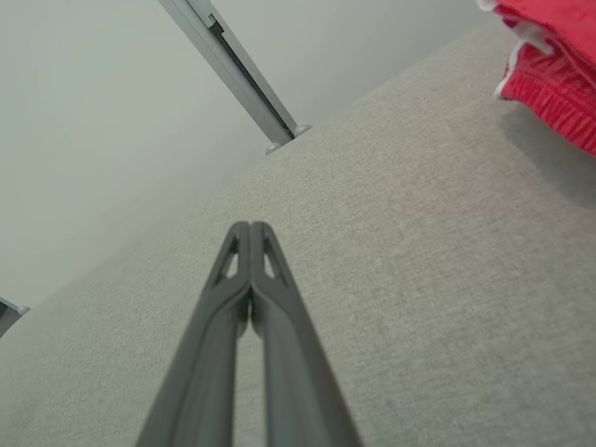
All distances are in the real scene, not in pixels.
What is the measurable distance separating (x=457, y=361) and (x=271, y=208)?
205 mm

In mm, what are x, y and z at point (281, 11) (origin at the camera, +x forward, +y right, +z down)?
(574, -26, -356)

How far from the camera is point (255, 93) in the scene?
66.6 centimetres

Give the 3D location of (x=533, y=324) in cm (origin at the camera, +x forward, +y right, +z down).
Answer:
(16.2, 10.1, 4.4)

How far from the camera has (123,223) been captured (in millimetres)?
833

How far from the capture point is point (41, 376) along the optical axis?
0.367m

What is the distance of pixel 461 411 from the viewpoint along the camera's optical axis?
0.508ft

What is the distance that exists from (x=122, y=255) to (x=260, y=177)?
252 millimetres

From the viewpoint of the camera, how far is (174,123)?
0.681 m

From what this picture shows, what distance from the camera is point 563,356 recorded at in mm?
150

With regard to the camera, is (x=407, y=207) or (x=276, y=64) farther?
(x=276, y=64)

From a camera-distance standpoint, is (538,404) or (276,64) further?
(276,64)

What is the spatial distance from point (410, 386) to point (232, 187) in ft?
1.007

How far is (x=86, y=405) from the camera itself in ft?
0.935

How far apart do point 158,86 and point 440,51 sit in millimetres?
491

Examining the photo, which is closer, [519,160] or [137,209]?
[519,160]

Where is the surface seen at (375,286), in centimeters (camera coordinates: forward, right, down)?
(21.2, 4.4, 3.6)

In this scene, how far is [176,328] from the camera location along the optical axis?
0.286 m

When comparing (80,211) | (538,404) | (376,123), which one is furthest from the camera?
(80,211)

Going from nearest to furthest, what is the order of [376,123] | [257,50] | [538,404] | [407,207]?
[538,404] → [407,207] → [376,123] → [257,50]

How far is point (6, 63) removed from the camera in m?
0.576

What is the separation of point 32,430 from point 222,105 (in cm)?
57.3

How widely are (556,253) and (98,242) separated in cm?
94.1
